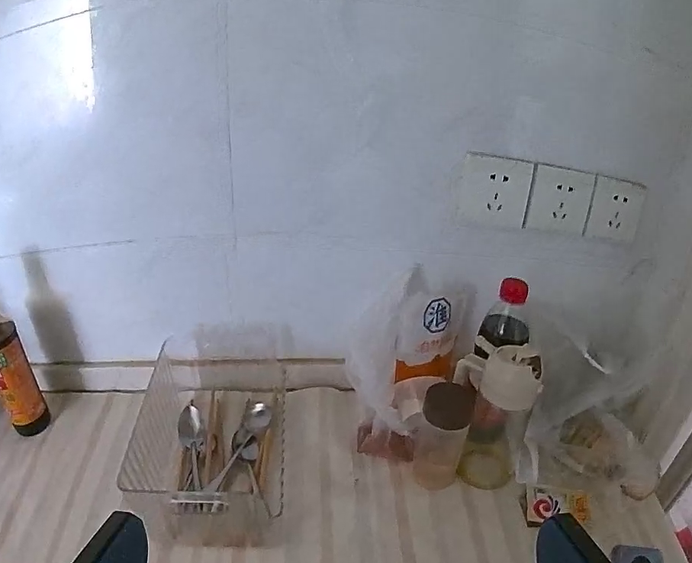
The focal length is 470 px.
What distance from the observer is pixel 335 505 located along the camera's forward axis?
471mm

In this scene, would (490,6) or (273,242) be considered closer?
(490,6)

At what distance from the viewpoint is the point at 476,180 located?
1.717ft

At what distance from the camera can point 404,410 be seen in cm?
51.0

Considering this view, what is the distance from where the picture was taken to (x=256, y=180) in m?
0.513

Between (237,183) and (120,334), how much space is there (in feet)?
0.882

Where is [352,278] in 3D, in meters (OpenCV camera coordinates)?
(0.008, -0.004, 0.578)

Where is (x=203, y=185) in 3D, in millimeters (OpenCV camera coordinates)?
(-158, -113, 510)

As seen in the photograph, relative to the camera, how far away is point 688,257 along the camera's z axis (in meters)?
0.515

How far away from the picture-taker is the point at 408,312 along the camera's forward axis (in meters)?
0.528

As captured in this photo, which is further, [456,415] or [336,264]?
[336,264]

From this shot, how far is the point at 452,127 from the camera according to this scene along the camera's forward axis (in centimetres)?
49.5

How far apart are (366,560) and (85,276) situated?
1.591 feet

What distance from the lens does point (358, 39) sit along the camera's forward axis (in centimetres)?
44.6

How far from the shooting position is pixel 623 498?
17.50 inches

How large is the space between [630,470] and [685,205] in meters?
0.374

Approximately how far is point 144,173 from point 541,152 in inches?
17.79

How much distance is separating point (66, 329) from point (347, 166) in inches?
17.26

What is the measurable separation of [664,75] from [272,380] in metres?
0.669

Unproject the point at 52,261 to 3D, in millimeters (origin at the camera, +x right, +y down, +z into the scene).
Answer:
(-381, -45, 532)

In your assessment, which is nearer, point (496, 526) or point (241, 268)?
point (496, 526)
